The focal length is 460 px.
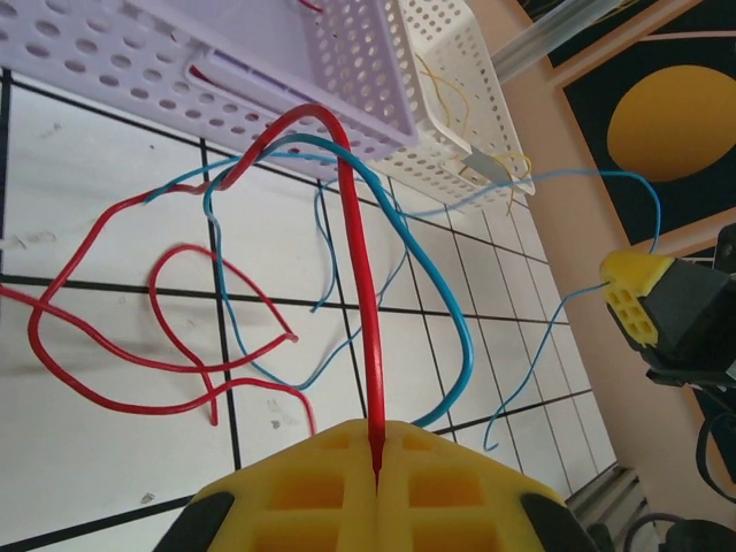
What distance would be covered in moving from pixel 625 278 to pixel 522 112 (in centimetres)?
63.9

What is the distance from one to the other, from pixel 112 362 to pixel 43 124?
0.120 m

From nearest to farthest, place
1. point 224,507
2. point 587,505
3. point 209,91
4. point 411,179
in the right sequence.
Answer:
point 224,507
point 209,91
point 411,179
point 587,505

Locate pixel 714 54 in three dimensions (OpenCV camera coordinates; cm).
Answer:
(50.9, -32.6, 65.7)

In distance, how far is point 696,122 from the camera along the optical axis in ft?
2.180

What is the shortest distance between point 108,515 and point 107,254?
0.115m

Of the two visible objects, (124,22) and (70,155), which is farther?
(70,155)

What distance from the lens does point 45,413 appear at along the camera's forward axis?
0.579 ft

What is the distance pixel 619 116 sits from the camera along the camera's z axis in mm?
734

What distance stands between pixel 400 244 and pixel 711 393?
253 millimetres

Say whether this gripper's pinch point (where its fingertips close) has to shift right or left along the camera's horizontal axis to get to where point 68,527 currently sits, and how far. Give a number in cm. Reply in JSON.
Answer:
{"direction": "left", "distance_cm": 11.3}

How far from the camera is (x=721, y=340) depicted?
0.279 m

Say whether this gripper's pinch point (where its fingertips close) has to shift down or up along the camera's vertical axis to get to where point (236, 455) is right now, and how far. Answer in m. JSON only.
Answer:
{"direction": "down", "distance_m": 0.055}

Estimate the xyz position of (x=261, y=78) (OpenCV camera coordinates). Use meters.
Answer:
(-0.054, -0.103, 0.233)

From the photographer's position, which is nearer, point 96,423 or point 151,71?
point 96,423

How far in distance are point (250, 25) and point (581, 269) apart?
621 millimetres

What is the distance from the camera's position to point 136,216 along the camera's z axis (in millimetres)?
234

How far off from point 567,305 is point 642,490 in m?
0.292

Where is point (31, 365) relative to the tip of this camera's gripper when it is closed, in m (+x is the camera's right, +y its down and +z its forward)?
(-0.134, 0.000, 0.085)

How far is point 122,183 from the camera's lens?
0.236 metres

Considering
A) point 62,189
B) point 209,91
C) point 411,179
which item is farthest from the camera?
point 411,179

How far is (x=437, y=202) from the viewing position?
50.4 cm

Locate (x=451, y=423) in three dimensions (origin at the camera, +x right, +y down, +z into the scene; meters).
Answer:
(0.070, 0.119, 0.374)

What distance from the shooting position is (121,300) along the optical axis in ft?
0.701

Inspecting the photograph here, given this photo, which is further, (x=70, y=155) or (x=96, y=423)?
(x=70, y=155)

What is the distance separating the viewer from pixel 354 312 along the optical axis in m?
0.334

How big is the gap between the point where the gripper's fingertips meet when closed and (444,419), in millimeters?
293
